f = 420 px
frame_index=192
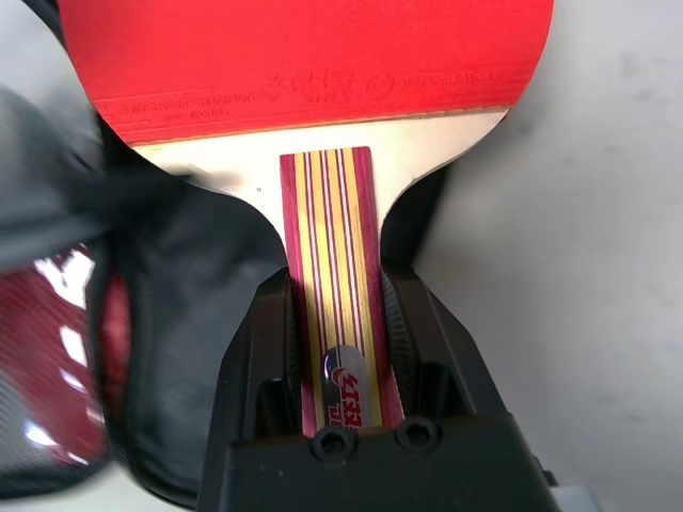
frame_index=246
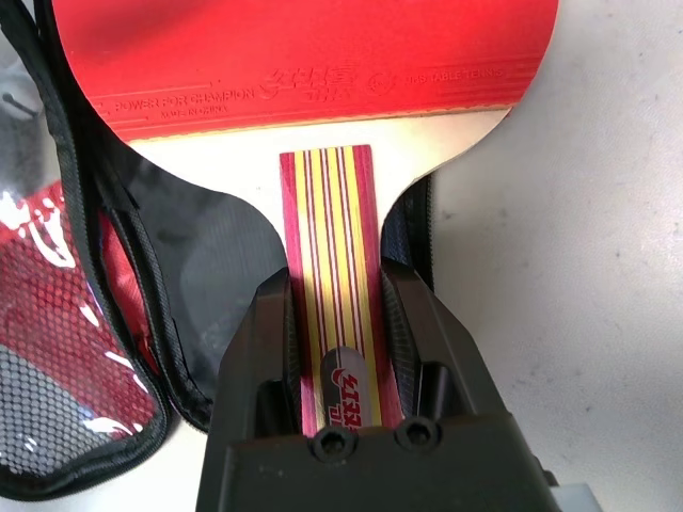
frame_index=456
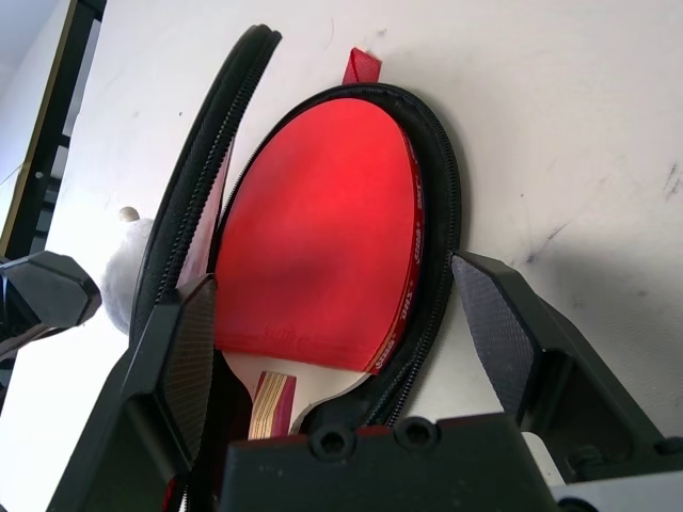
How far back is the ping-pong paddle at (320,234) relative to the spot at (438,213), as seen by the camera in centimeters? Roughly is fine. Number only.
3
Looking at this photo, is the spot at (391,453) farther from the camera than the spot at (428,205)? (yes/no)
No
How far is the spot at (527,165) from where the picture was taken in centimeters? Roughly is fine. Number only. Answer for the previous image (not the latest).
15
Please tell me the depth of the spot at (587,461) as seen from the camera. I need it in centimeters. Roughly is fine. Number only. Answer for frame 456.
7
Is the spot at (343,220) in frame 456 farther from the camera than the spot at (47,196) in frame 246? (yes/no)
Yes
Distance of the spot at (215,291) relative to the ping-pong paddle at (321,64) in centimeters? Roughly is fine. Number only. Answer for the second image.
10
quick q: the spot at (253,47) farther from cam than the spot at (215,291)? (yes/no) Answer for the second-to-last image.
No
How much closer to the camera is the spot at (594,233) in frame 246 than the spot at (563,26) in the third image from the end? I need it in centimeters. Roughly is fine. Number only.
4
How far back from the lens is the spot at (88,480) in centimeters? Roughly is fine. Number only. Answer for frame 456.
6
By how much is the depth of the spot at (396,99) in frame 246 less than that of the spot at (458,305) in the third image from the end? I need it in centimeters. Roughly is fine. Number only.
7
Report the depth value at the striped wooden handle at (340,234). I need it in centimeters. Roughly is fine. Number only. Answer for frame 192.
12
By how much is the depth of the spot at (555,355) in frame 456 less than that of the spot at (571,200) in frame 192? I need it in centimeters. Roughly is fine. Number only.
9
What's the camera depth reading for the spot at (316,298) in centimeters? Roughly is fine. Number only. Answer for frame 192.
12
